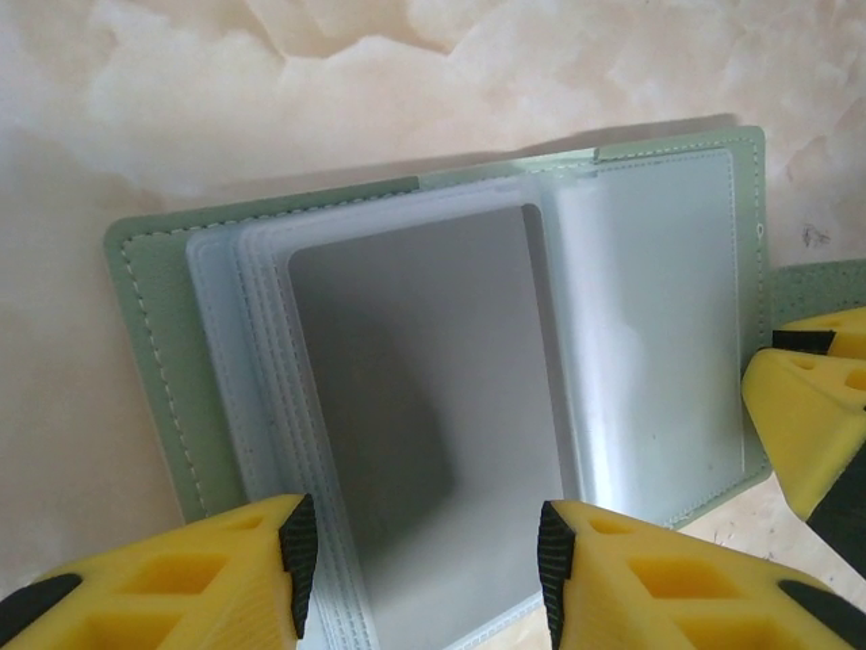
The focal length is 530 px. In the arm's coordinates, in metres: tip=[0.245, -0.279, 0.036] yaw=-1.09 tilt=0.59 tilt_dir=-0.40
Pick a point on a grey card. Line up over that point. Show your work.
Grey card: pixel (421, 393)
Where the gripper would land: (394, 493)
Gap right in the picture ≈ 0.006 m
Gap up in the picture ≈ 0.020 m
Picture right, in the arm's axes = (cos(yaw), sin(yaw)) = (cos(-1.09), sin(-1.09)) = (0.462, -0.887)
Picture up, in the arm's axes = (-sin(yaw), cos(yaw)) = (0.887, 0.462)
Move = gap right * picture right + gap up * picture up = 0.006 * (0.462, -0.887) + 0.020 * (0.887, 0.462) = (0.021, 0.004) m
New position = tip + move = (0.245, -0.279) + (0.021, 0.004) = (0.266, -0.275) m
Length of the move = sqrt(0.021^2 + 0.004^2) = 0.021 m
Lined up before moving (within 0.02 m)? 0.021 >= 0.02, so no
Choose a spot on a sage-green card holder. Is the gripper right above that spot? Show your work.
Sage-green card holder: pixel (149, 352)
Where the gripper would land: (394, 493)
Gap right in the picture ≈ -0.043 m
Gap up in the picture ≈ 0.030 m
Picture right, in the arm's axes = (cos(yaw), sin(yaw)) = (cos(-1.09), sin(-1.09)) = (0.462, -0.887)
Picture up, in the arm's axes = (-sin(yaw), cos(yaw)) = (0.887, 0.462)
Move = gap right * picture right + gap up * picture up = -0.043 * (0.462, -0.887) + 0.030 * (0.887, 0.462) = (0.007, 0.052) m
New position = tip + move = (0.245, -0.279) + (0.007, 0.052) = (0.252, -0.227) m
Length of the move = sqrt(0.007^2 + 0.052^2) = 0.052 m
Lined up (within 0.02 m)? 0.052 >= 0.02, so no
